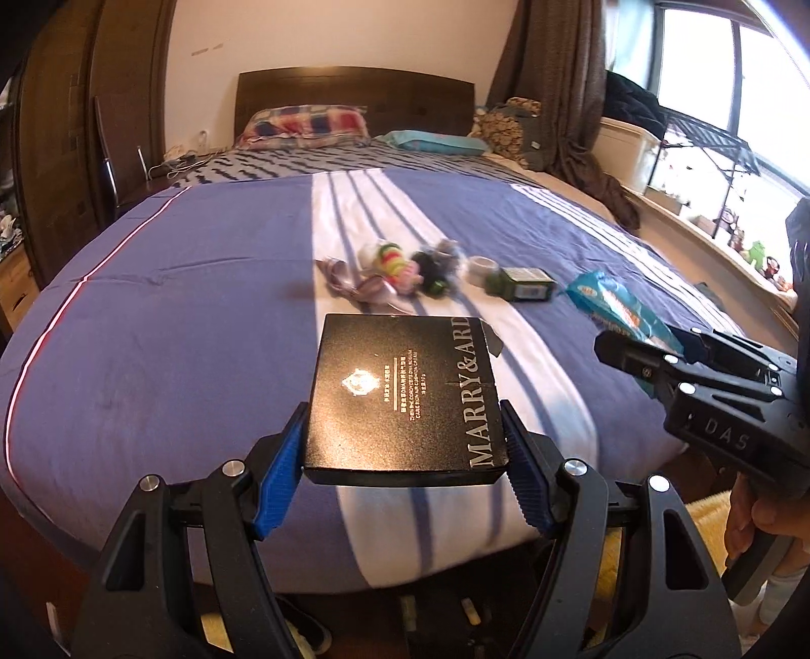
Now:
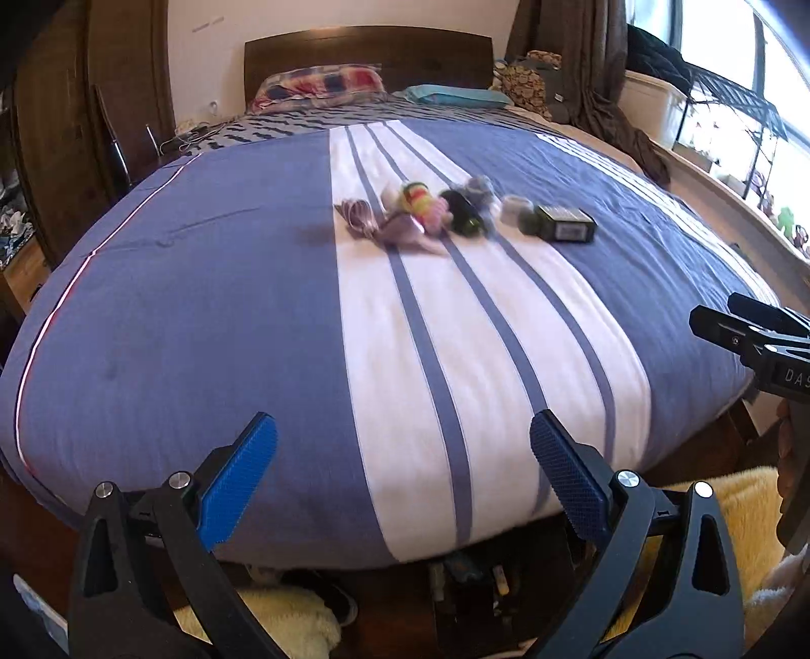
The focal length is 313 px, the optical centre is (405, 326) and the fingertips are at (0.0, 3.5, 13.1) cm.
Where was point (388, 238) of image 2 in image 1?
[363, 298]
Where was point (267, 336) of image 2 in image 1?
[254, 383]
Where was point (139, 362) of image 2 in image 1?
[135, 397]
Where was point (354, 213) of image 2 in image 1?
[333, 273]
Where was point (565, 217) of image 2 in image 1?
[526, 278]
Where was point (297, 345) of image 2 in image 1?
[282, 393]
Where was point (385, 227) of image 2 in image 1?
[360, 288]
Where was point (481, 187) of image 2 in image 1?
[449, 251]
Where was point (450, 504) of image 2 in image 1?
[414, 532]
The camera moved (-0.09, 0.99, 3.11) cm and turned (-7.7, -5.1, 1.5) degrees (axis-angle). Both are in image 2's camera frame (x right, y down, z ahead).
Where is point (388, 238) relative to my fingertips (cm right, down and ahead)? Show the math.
In image 1: (363, 298)
Lens distortion: too large to triangulate
Depth by eye ~ 26.1 cm
Right of the camera ~ -1.5 cm
Down from the camera ~ -7.6 cm
From the fingertips = (right, down, depth) - fingertips = (-1.5, -7.6, 26.1) - (0.0, 3.5, 13.1) = (-1.5, -11.1, 13.0) cm
Would closing now pinch that exact spot? no
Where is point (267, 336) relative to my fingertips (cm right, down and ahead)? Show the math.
In image 1: (254, 383)
Lens distortion: too large to triangulate
Depth by eye ~ 19.1 cm
Right of the camera ~ -9.1 cm
Down from the camera ~ 0.6 cm
From the fingertips = (right, down, depth) - fingertips = (-9.1, 0.6, 19.1) - (0.0, 3.5, 13.1) = (-9.1, -2.9, 6.0) cm
Would closing now pinch that exact spot? no
